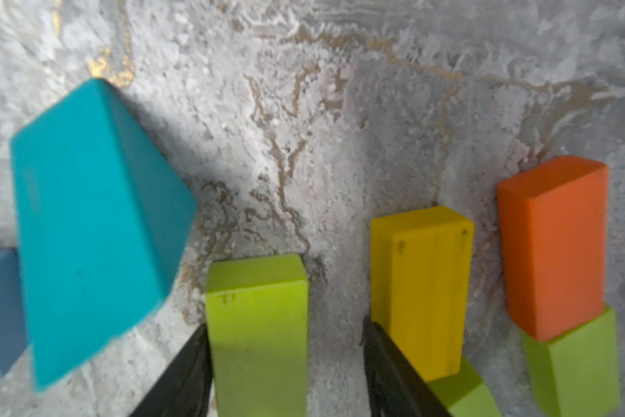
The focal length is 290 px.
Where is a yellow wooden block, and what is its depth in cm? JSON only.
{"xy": [421, 241], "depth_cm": 8.9}
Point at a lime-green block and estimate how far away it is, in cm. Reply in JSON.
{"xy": [256, 297], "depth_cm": 8.0}
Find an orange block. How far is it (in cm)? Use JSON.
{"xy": [551, 200], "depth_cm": 9.3}
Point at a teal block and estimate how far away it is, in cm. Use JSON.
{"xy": [106, 203], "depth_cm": 5.9}
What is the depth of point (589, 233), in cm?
9.9
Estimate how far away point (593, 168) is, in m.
0.095
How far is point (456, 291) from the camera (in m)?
0.097
